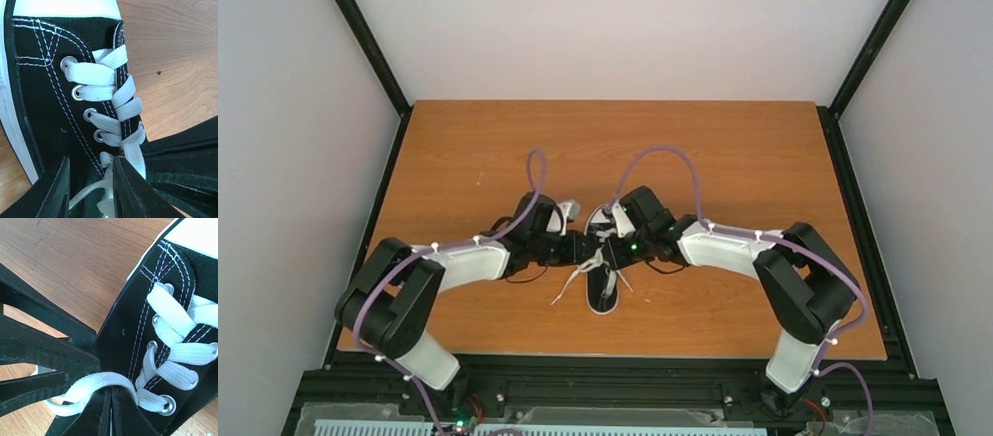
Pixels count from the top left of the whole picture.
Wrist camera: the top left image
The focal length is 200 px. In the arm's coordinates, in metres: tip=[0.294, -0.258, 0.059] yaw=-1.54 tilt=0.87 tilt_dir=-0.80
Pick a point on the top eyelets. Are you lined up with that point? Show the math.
Top eyelets: at (99, 136)
Where the gripper would land if it went straight down: (69, 162)
Gap right in the image ≈ 0.019 m
Gap up in the image ≈ 0.014 m
Image right, in the arm's axes = (cos(yaw), sin(yaw)) = (cos(-1.54), sin(-1.54)) = (0.031, -1.000)
Image up, in the arm's axes = (-sin(yaw), cos(yaw)) = (1.000, 0.031)
Move = gap right · image right + gap up · image up = 0.019 · (0.031, -1.000) + 0.014 · (1.000, 0.031) = (0.015, -0.019) m
Goal = tip + move = (0.294, -0.258) + (0.015, -0.019) = (0.309, -0.277) m
Distance to move = √(0.015² + (-0.019)²) = 0.024 m
Lined up (within 0.02 m)? 0.024 ≥ 0.02, so no
